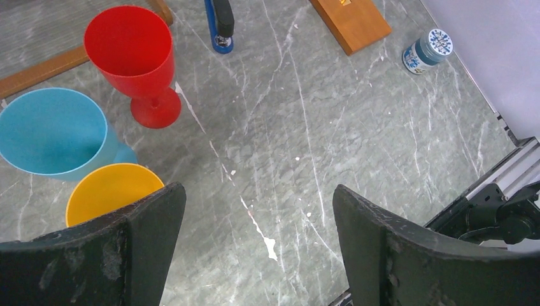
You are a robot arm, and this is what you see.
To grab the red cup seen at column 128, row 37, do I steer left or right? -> left
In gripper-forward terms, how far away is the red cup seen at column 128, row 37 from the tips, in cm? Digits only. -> 22.2
